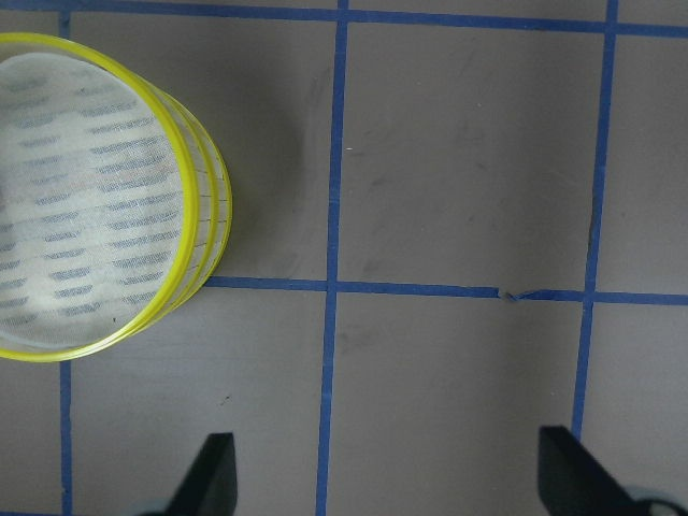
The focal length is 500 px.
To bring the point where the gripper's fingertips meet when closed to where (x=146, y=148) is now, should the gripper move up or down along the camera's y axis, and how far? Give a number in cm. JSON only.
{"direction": "up", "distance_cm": 13.6}

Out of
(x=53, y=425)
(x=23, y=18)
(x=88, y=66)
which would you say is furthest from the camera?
(x=53, y=425)

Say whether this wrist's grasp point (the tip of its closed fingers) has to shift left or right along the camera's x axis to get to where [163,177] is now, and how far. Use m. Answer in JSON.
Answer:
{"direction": "left", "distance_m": 0.145}

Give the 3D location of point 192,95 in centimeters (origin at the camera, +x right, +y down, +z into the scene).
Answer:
(-13.8, -14.0, 43.6)

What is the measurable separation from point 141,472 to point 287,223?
0.28m

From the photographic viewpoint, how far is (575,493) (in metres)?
0.12

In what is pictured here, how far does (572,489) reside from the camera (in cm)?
12.3

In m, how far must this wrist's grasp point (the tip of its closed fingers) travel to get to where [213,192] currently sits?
0.27

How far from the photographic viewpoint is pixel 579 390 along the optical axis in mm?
463

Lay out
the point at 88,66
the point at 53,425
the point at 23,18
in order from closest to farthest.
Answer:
the point at 88,66
the point at 23,18
the point at 53,425

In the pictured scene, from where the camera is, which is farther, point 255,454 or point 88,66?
point 255,454

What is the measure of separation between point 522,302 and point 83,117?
1.280ft

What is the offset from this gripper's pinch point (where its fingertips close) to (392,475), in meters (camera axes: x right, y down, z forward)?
(0.029, 0.150, 0.312)

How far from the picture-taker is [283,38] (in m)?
0.43

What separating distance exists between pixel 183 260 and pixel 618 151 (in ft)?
1.24

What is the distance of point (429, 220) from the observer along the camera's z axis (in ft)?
1.47

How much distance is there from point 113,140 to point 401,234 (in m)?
0.24

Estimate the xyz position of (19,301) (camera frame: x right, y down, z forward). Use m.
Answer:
(-0.245, 0.035, 0.367)

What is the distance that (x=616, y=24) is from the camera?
0.43 metres

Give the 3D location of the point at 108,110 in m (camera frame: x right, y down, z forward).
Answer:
(-0.173, -0.103, 0.354)

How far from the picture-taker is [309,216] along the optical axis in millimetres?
447

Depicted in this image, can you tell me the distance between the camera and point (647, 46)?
0.43 metres

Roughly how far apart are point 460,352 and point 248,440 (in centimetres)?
21.5

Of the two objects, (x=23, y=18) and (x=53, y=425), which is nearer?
(x=23, y=18)

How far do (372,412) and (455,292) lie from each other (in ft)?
0.45

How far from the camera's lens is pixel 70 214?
361 millimetres
